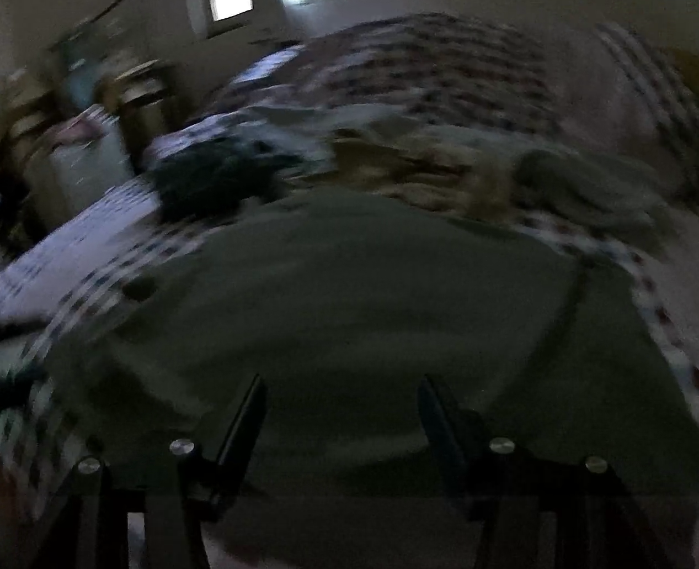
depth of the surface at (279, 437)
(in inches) about 6.4 in
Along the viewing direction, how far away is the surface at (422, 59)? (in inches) about 27.7 in
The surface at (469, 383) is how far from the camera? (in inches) about 6.6 in
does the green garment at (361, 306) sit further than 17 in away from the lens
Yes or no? no
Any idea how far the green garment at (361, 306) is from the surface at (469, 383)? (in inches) about 3.4 in
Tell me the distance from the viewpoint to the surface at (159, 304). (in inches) about 10.0 in
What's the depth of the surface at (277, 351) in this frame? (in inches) about 7.9 in
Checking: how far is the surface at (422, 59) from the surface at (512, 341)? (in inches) about 31.4 in
